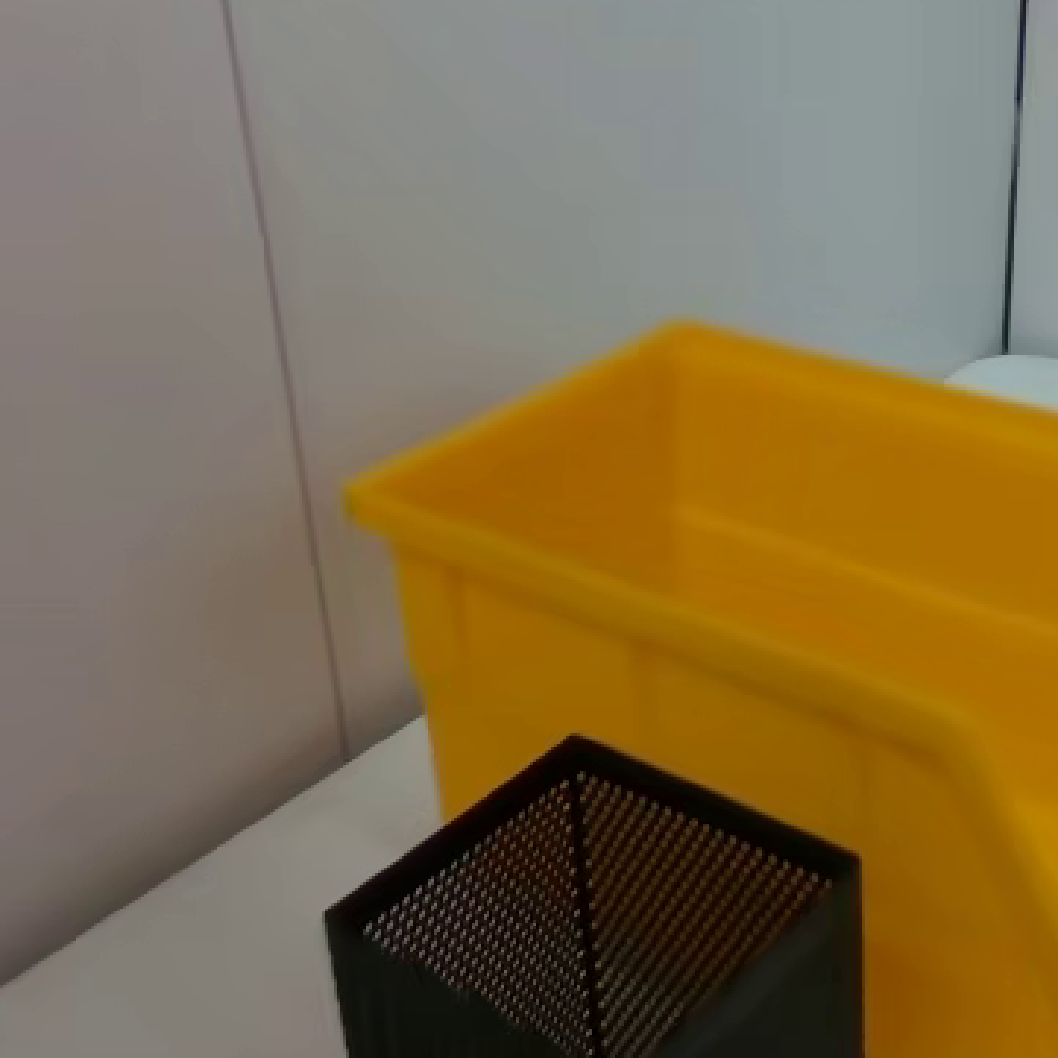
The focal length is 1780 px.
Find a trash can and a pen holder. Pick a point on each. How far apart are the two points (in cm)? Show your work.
Trash can: at (874, 693), depth ≈ 36.3 cm
Pen holder: at (602, 1024), depth ≈ 39.7 cm
Offset across the image ≈ 9.5 cm
Depth offset = 39.7 - 36.3 = 3.4 cm
Distance = sqrt(offset across the image^2 + depth offset^2) = sqrt(9.5^2 + 3.4^2) = 10.1 cm
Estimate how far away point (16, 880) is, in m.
0.486
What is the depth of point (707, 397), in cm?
53.7
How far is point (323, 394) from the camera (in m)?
0.523
